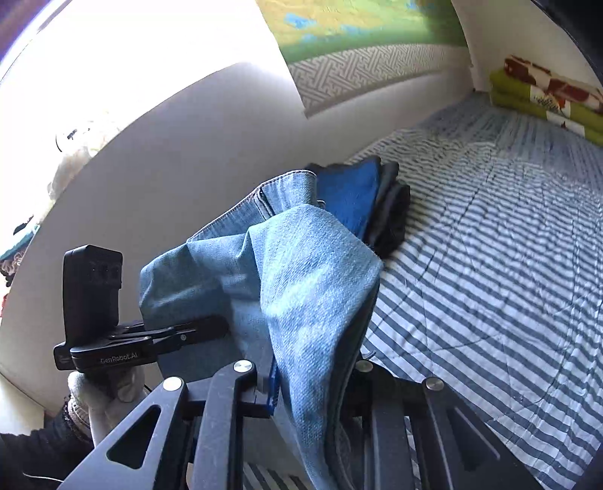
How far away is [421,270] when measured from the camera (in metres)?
0.337

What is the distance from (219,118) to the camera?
0.490m

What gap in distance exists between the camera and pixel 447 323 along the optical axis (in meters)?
0.263

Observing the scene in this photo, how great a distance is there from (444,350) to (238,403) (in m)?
0.279

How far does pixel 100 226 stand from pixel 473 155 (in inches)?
41.12

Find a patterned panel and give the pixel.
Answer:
[350,75]

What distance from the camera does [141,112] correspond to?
0.394 meters

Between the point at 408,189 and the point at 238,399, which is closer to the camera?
the point at 238,399

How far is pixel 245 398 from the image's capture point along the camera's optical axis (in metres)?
0.066

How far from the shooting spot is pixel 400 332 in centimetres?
28.8

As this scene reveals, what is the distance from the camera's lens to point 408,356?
0.859 ft

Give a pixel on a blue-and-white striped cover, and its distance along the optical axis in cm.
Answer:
(490, 263), 28.1 cm

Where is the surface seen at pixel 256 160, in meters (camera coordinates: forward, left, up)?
(0.593, 0.120, 0.275)

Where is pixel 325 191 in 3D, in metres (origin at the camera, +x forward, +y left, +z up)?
(0.463, -0.049, 0.141)

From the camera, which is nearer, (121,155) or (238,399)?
(238,399)

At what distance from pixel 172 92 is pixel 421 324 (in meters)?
0.715

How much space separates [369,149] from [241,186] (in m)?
0.463

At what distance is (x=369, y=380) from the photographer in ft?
0.237

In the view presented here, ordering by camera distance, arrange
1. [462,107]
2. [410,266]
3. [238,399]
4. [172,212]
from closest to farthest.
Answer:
[238,399], [410,266], [172,212], [462,107]
